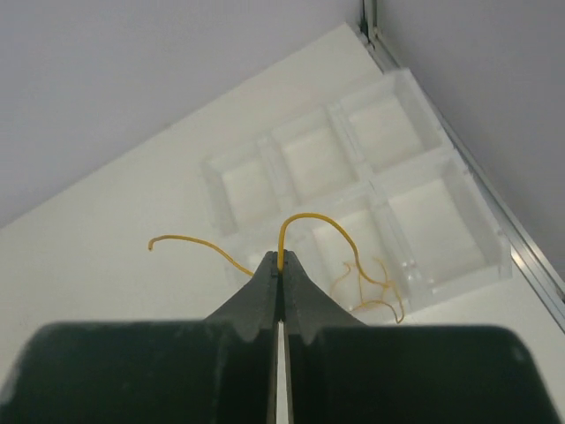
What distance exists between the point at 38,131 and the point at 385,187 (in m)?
0.57

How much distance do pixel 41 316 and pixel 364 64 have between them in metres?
0.78

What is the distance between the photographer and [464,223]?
0.50 meters

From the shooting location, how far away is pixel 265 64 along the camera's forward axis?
0.66 meters

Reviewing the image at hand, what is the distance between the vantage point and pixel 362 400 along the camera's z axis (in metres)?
0.03

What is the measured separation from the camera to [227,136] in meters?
0.65

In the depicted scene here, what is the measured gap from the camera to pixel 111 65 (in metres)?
0.53

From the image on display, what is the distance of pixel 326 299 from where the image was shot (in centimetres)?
9.1

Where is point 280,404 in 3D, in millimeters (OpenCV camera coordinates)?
(-1, 49, 90)

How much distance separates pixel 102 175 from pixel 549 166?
754 millimetres

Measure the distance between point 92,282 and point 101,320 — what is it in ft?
0.25

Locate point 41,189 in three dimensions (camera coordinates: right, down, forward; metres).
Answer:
(-0.496, -0.056, 0.699)

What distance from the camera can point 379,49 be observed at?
0.66 meters

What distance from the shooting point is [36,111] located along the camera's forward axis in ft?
1.78

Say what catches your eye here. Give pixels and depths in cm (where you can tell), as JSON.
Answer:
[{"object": "tray", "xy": [335, 116], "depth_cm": 52.5}, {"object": "yellow cable", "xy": [308, 215]}]

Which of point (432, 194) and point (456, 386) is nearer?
point (456, 386)

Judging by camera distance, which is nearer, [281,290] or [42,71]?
[281,290]

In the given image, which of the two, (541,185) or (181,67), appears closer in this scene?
(541,185)
